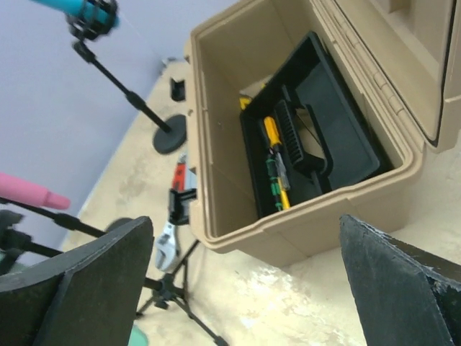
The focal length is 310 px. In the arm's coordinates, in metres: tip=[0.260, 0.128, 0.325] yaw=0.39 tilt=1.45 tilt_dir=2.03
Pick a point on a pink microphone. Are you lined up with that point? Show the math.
Pink microphone: pixel (2, 185)
Spot straight below the gripper: (368, 334)
Error right in the image ≈ -0.409 m
Error up in the image ≈ 0.179 m
Image right, in the arm's axes = (cos(yaw), sin(yaw)) = (cos(0.39), sin(0.39)) = (0.925, 0.380)
Image up, in the arm's axes = (-sin(yaw), cos(yaw)) = (-0.380, 0.925)
Move = error right × image right + error up × image up = -0.409 × (0.925, 0.380) + 0.179 × (-0.380, 0.925) = (-0.446, 0.010) m
Goal = tip + move = (0.260, 0.128) + (-0.446, 0.010) = (-0.186, 0.138) m
Distance to move = √((-0.446)² + 0.010²) = 0.446 m
Lined up (within 0.02 m)? 0.446 ≥ 0.02, so no
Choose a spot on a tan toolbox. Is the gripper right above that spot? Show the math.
Tan toolbox: pixel (412, 47)
Spot straight below the gripper: (368, 334)
Error right in the image ≈ 0.125 m
Error up in the image ≈ 0.204 m
Image right, in the arm's axes = (cos(yaw), sin(yaw)) = (cos(0.39), sin(0.39)) = (0.925, 0.380)
Image up, in the arm's axes = (-sin(yaw), cos(yaw)) = (-0.380, 0.925)
Move = error right × image right + error up × image up = 0.125 × (0.925, 0.380) + 0.204 × (-0.380, 0.925) = (0.038, 0.236) m
Goal = tip + move = (0.260, 0.128) + (0.038, 0.236) = (0.298, 0.364) m
Distance to move = √(0.038² + 0.236²) = 0.239 m
Lined up (within 0.02 m)? 0.239 ≥ 0.02, so no
